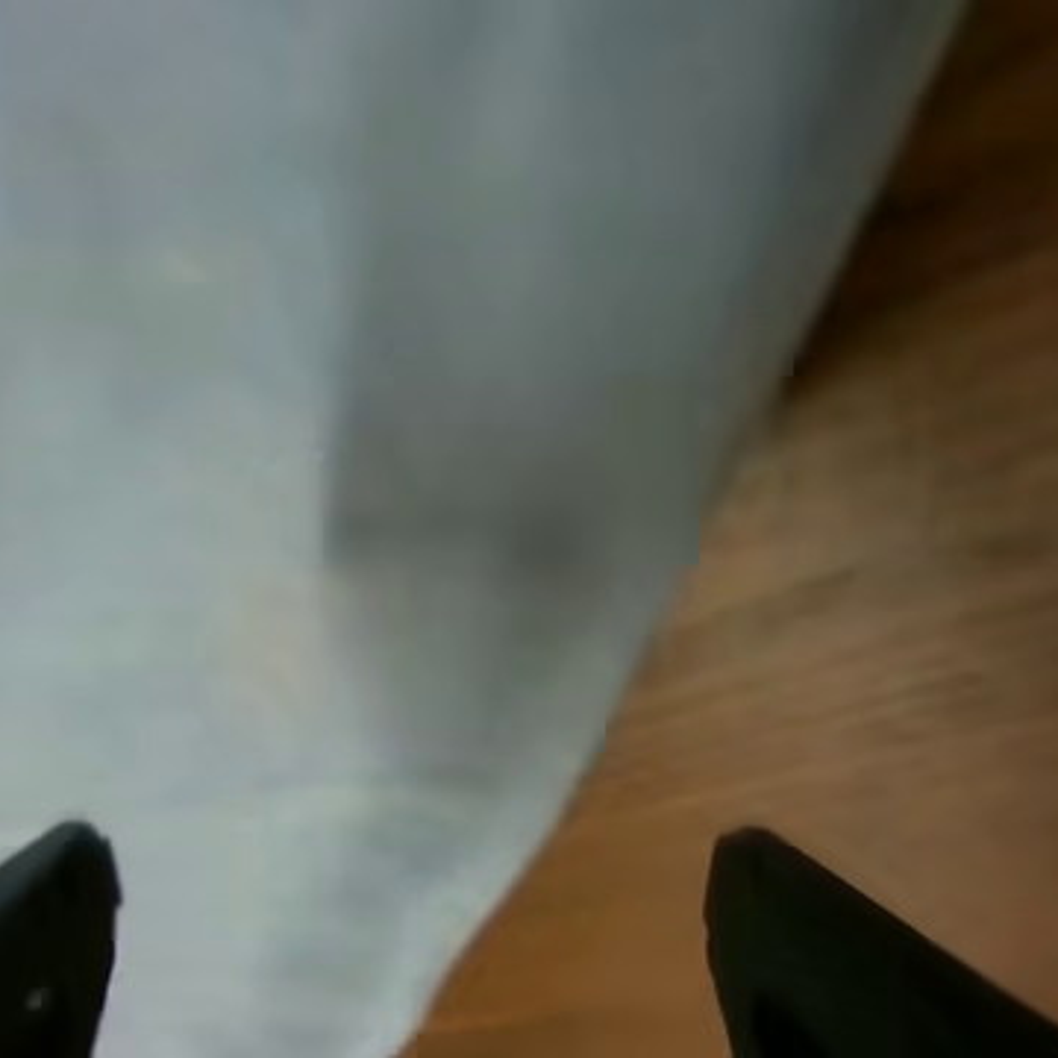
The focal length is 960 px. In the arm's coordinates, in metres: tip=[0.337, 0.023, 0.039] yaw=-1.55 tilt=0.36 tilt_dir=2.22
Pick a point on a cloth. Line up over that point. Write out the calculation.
Cloth: pixel (133, 365)
Where the gripper would land: (514, 569)
Error right in the image ≈ -0.057 m
Error up in the image ≈ 0.023 m
Image right, in the arm's axes = (cos(yaw), sin(yaw)) = (cos(-1.55), sin(-1.55)) = (0.021, -1.000)
Image up, in the arm's axes = (-sin(yaw), cos(yaw)) = (1.000, 0.021)
Move = error right × image right + error up × image up = -0.057 × (0.021, -1.000) + 0.023 × (1.000, 0.021) = (0.022, 0.057) m
Goal = tip + move = (0.337, 0.023) + (0.022, 0.057) = (0.359, 0.080) m
Distance to move = √(0.022² + 0.057²) = 0.061 m
Lined up before the move (within 0.02 m)? 0.061 ≥ 0.02, so no
